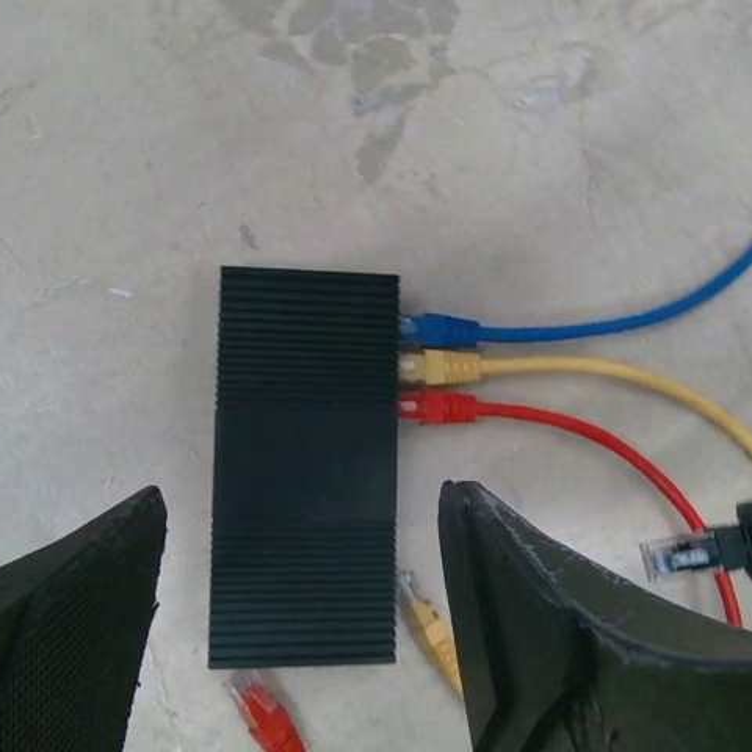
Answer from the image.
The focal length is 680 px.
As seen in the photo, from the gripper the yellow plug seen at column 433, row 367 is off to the right.
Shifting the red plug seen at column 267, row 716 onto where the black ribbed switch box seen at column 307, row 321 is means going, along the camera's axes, 1.5 centimeters right, 14.3 centimeters up and 0.4 centimeters back.
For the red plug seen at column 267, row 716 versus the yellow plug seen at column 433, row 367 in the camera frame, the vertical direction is down.
